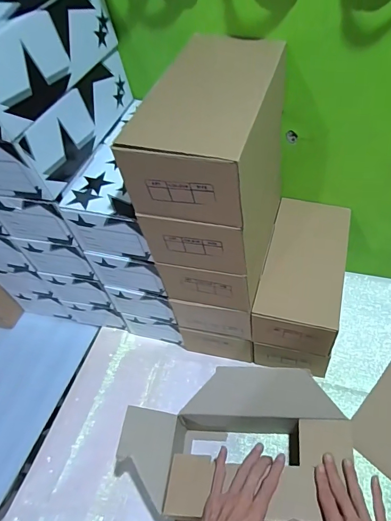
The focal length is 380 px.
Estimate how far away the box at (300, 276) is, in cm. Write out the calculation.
Opposite edges: (317, 203), (292, 350)
Actual size ≈ 27.2 cm
Size in the image = √((317 - 292)² + (350 - 203)²) = 149 px
Distance from the camera = focal length × actual size / size in the image = 380 × 27.2 / 149 = 69.4 cm
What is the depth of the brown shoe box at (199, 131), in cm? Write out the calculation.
Opposite edges: (201, 34), (201, 222)
Actual size ≈ 24.6 cm
Size in the image = 222 - 34 = 188 px
Distance from the camera = focal length × actual size / size in the image = 380 × 24.6 / 188 = 49.7 cm
